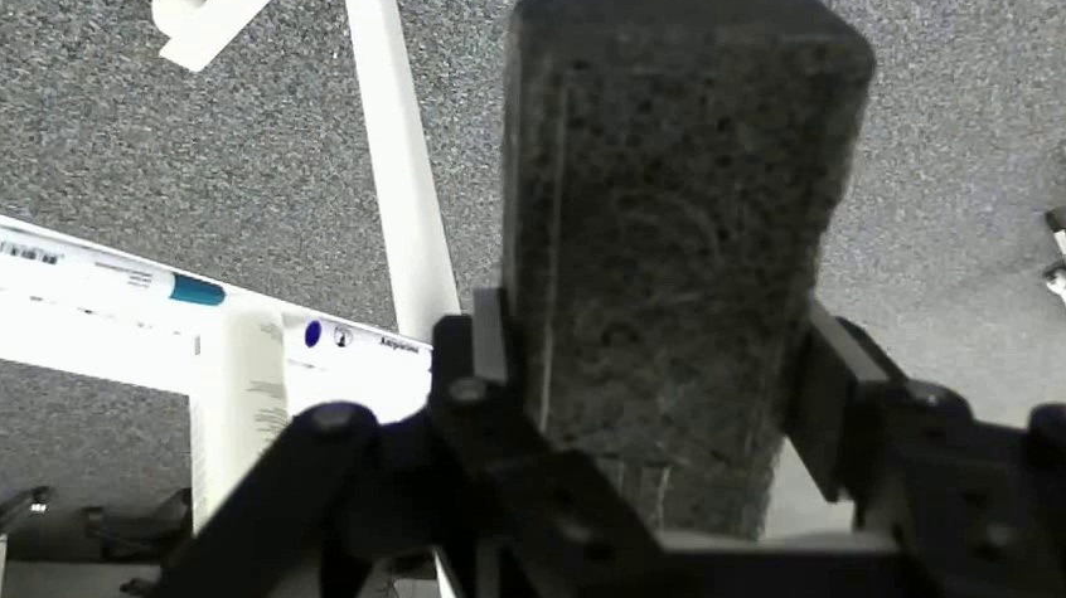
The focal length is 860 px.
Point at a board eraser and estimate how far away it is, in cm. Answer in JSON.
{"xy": [687, 88], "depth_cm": 12.9}
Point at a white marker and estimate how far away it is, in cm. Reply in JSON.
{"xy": [37, 262], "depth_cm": 39.9}
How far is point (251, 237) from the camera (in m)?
1.794
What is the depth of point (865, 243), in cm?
235.3
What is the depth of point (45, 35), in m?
1.266
